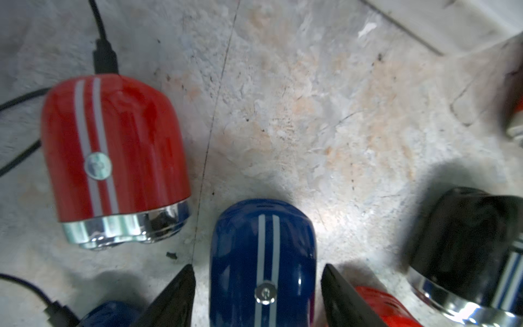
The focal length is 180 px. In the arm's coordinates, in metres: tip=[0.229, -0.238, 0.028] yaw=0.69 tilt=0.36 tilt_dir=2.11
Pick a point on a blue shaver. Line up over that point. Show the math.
Blue shaver: at (262, 254)
Where the gripper would land: (258, 269)
Gap right in the picture ≈ 0.001 m
Gap up in the picture ≈ 0.016 m
Picture right, in the arm's axes = (cos(yaw), sin(yaw)) = (cos(0.69), sin(0.69)) = (0.771, 0.637)
Picture up, in the arm's axes = (-sin(yaw), cos(yaw)) = (-0.637, 0.771)
Move = gap right × picture right + gap up × picture up = 0.001 × (0.771, 0.637) + 0.016 × (-0.637, 0.771) = (-0.009, 0.013) m
Target = tip + move = (0.229, -0.238) + (-0.009, 0.013) = (0.220, -0.225) m
Length of the move = √((-0.009)² + 0.013²) = 0.016 m
Lined up already (within 0.02 m)? 0.016 < 0.02, so yes
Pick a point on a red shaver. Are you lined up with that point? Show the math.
Red shaver: at (113, 159)
Where the gripper would land: (258, 269)
Gap right in the picture ≈ -0.060 m
Gap up in the picture ≈ 0.056 m
Picture right, in the arm's axes = (cos(yaw), sin(yaw)) = (cos(0.69), sin(0.69)) = (0.771, 0.637)
Picture up, in the arm's axes = (-sin(yaw), cos(yaw)) = (-0.637, 0.771)
Move = gap right × picture right + gap up × picture up = -0.060 × (0.771, 0.637) + 0.056 × (-0.637, 0.771) = (-0.082, 0.005) m
Target = tip + move = (0.229, -0.238) + (-0.082, 0.005) = (0.147, -0.233) m
Length of the move = √((-0.082)² + 0.005²) = 0.082 m
Lined up (within 0.02 m)? 0.082 ≥ 0.02, so no
